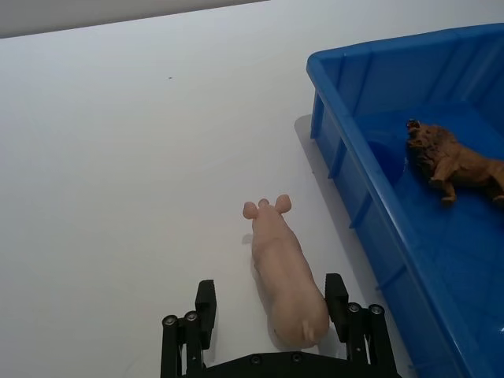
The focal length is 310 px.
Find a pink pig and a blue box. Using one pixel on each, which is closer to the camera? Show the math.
Pink pig: at (300, 315), depth: about 15.2 cm
Blue box: at (375, 78), depth: about 25.9 cm
Compare the depths: 15.2 < 25.9
Closer: pink pig
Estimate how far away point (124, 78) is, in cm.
32.6
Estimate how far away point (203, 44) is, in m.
0.359
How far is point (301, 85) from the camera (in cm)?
32.0
